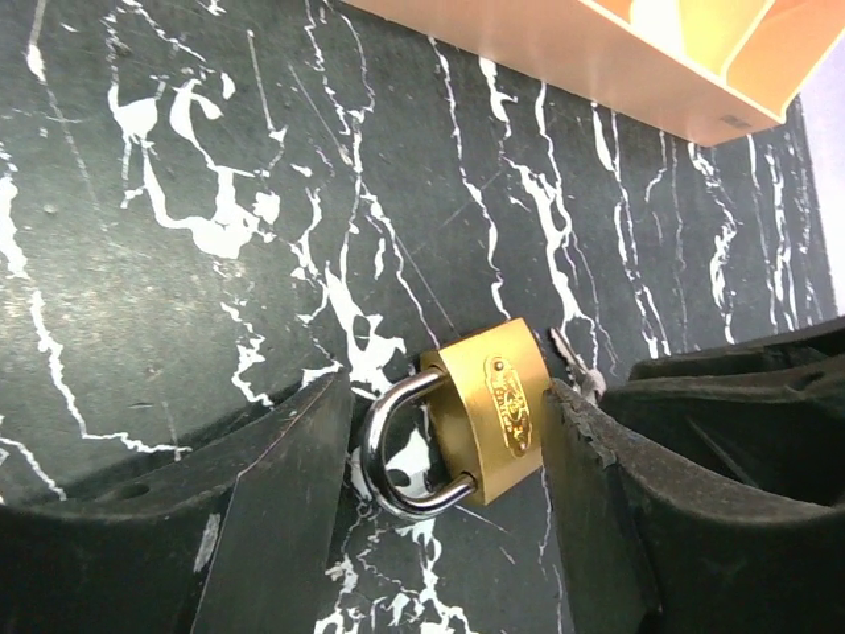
How much more forward travel do the fingers need to be level with the padlock seen at column 481, row 382 (cm)? Roughly is fine. Answer: 1
how far left-right is the padlock seen at column 481, row 382 relative to the hand
Give it in cm. Roughly is fine. Answer: 1 right
